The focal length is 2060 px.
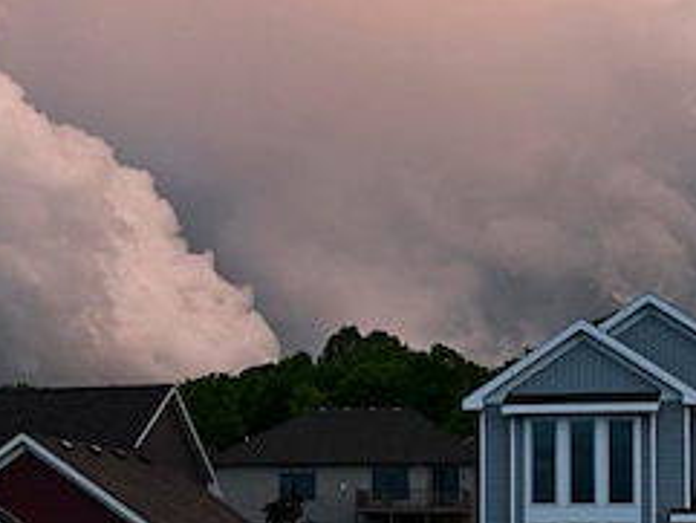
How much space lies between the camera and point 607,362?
4515 centimetres

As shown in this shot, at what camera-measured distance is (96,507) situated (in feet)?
162

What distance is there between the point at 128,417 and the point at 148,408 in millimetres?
678

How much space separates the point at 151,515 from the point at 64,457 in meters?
2.72

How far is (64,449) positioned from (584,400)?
13.5 m

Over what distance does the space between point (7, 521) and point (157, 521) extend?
3.43 m

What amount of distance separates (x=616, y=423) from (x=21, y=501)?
14697mm

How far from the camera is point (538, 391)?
45.7 meters

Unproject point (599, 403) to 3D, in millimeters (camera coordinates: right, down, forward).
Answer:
(5512, 3111, 45083)

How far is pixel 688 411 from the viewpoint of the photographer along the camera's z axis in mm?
45446

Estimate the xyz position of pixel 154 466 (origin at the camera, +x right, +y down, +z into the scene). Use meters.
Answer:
(-5.34, 5.68, 58.09)

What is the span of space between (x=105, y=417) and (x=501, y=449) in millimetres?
18352

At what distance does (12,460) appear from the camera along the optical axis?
50.7 metres

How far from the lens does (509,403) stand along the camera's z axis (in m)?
45.8

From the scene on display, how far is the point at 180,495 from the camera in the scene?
54683mm

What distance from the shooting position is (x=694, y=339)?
1843 inches

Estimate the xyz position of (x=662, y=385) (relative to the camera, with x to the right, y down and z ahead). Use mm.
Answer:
(6883, 2726, 44837)

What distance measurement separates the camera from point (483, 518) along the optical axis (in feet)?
151
